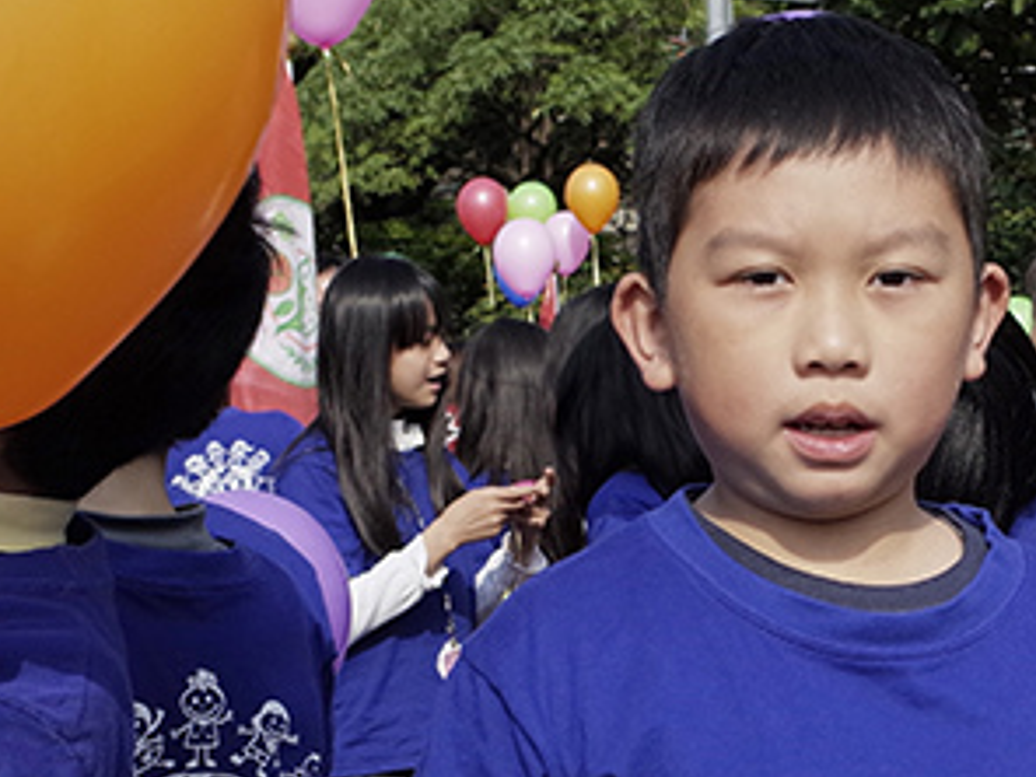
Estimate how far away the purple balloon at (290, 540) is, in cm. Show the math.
Edge pixels: (200, 498), (342, 662)
Physical span ~ 32.3 cm
Span in pixels = sqrt((342 - 200)**2 + (662 - 498)**2) = 217 px
Focal length ~ 2230 px
Depth = focal length * physical span / span in pixels = 2230 * 32.3 / 217 = 331.9 cm
